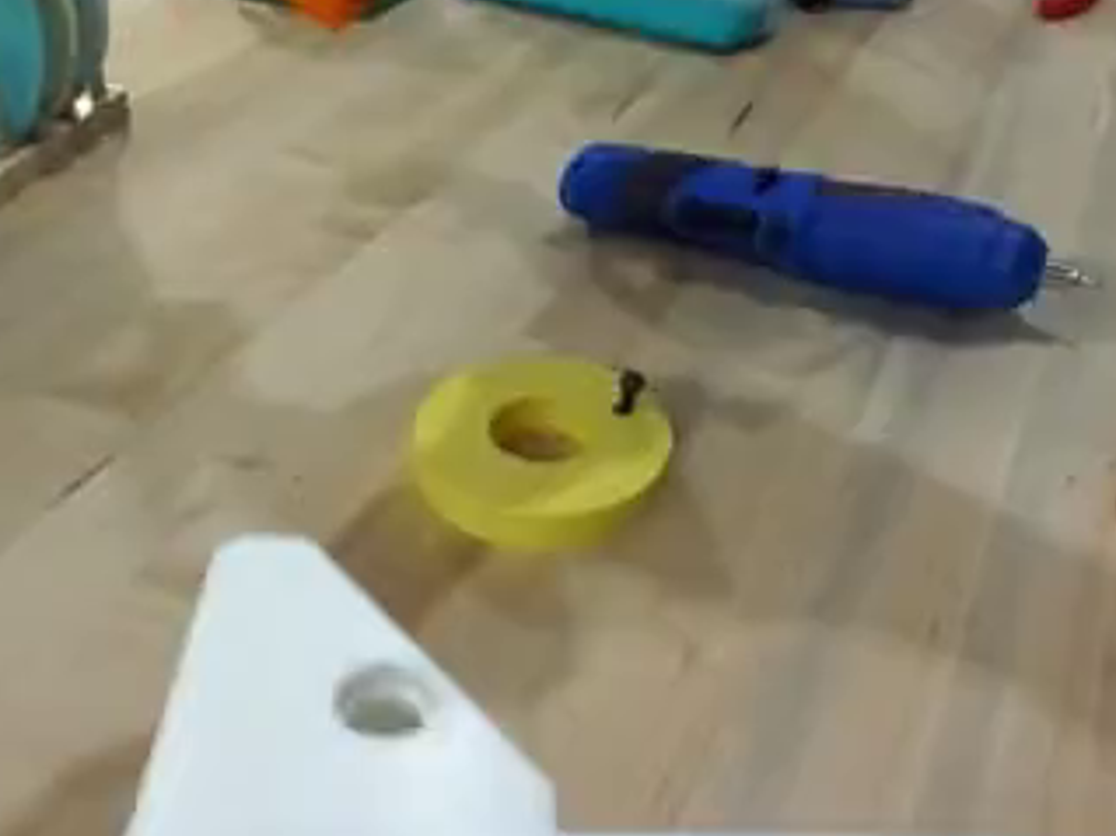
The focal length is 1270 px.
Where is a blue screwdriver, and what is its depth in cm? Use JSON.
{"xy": [879, 239], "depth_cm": 51.5}
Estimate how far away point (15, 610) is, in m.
0.381
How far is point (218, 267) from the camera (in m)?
0.543
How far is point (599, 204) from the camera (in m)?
0.559
